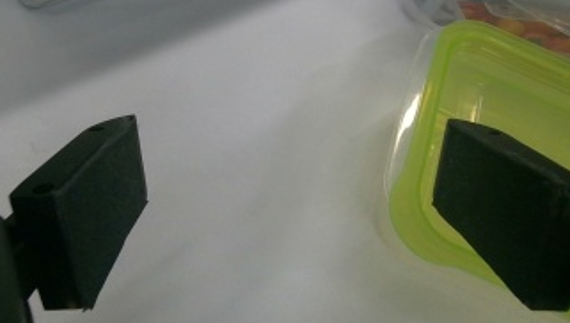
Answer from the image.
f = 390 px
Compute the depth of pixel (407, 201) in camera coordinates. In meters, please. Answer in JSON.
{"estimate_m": 0.130}

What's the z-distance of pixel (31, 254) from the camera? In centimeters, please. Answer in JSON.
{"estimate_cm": 7.0}

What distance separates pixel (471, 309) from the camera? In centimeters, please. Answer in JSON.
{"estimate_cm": 17.4}

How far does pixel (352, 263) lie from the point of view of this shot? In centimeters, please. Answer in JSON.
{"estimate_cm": 17.0}

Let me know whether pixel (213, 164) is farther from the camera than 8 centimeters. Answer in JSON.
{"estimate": true}

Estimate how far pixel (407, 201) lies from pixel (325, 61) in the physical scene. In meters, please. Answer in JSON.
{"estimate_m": 0.105}

